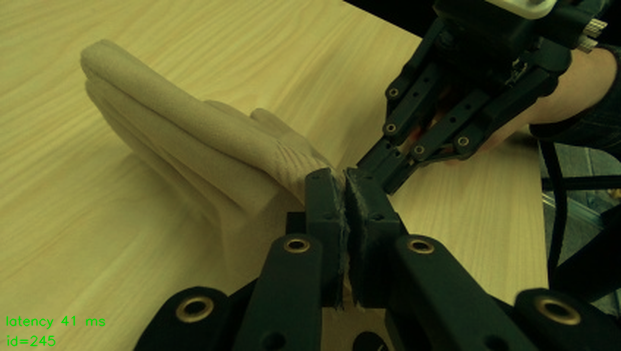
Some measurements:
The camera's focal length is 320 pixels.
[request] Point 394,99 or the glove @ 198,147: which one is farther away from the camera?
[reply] point 394,99
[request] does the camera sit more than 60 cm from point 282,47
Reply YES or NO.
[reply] NO
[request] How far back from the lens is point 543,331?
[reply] around 5.2 cm
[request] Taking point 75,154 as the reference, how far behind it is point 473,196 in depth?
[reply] around 5.9 cm
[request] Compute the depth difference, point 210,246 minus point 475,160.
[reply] around -9.5 cm
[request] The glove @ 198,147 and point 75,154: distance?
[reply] around 9.4 cm
